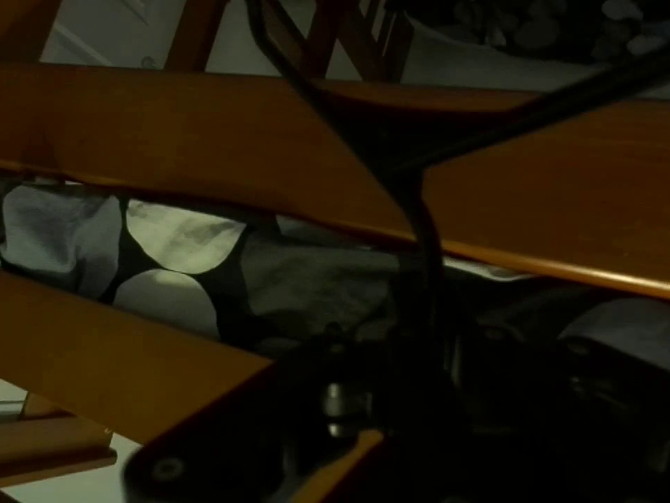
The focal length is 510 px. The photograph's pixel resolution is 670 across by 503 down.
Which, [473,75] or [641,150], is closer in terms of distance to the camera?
[641,150]

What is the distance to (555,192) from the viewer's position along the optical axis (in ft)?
0.845

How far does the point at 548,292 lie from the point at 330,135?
15.1cm

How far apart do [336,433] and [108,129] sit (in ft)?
1.078

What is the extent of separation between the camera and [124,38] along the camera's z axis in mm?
1522

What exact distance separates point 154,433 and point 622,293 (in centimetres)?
26.5

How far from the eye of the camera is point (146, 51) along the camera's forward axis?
5.253ft

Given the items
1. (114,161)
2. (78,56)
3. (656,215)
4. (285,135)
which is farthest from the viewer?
(78,56)

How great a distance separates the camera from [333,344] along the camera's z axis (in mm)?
120

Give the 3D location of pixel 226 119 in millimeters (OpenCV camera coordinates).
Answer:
(-72, -88, 340)

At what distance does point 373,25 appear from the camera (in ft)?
4.346

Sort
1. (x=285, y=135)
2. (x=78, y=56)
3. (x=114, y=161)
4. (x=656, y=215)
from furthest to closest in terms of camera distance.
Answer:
(x=78, y=56)
(x=114, y=161)
(x=285, y=135)
(x=656, y=215)

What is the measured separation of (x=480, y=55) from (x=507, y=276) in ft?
4.212

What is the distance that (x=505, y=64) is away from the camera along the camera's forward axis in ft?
4.506

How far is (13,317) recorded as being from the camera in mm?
366

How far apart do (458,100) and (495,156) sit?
39mm

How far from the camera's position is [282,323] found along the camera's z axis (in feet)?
1.007

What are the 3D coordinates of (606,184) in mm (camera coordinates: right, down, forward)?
(131, -33, 250)

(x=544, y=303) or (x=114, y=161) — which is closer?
(x=544, y=303)

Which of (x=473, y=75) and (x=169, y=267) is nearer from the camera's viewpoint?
(x=169, y=267)

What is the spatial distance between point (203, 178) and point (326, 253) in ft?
0.345

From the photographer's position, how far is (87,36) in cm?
141.6

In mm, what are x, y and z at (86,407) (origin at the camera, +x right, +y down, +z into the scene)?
(-159, 100, 324)
